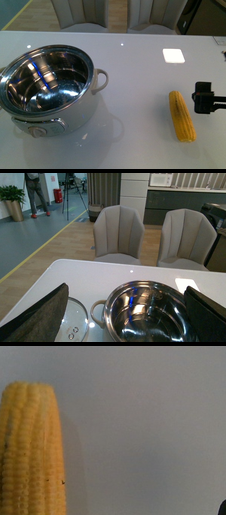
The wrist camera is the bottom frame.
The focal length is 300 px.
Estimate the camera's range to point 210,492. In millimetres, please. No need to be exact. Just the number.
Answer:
236
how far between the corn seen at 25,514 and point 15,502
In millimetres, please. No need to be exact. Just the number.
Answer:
9
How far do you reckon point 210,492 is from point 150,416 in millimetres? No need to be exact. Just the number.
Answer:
73
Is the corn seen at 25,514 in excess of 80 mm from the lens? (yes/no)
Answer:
Yes.
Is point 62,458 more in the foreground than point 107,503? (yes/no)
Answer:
Yes.
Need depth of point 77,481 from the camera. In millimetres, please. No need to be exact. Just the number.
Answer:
222
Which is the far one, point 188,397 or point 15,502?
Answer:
point 188,397
